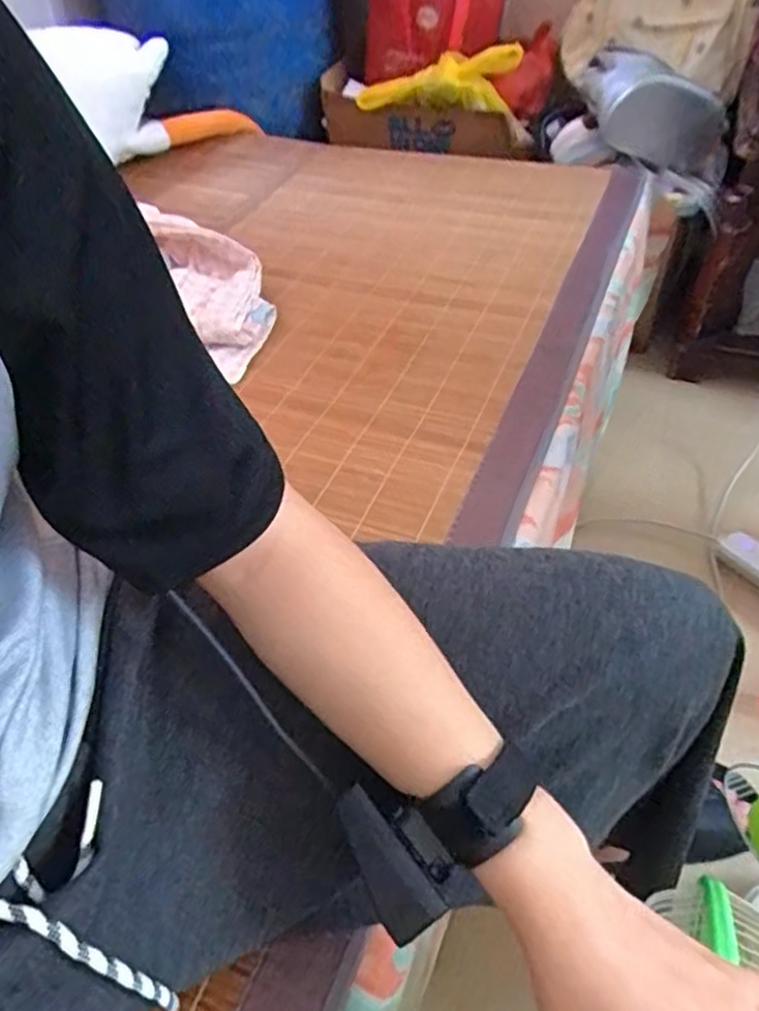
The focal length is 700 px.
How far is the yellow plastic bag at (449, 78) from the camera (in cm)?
114.3
